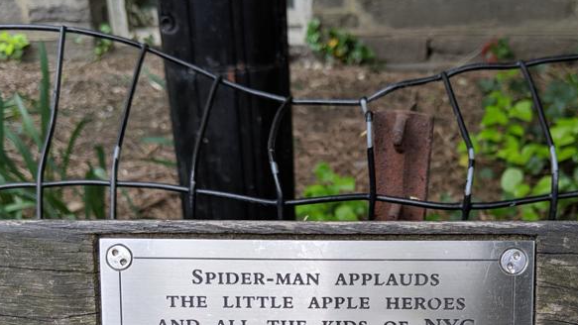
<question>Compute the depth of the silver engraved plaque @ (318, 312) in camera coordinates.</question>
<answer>about 49.1 cm</answer>
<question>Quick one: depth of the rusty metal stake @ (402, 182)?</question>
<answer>about 53.0 cm</answer>
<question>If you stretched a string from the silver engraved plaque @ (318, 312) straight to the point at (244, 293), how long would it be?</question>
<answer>about 3.2 cm</answer>
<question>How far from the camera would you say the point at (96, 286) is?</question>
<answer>about 49.4 cm</answer>
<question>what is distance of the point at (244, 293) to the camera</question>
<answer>about 49.0 cm</answer>
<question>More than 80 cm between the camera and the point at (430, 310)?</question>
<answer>no</answer>
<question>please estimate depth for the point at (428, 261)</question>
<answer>about 48.7 cm</answer>
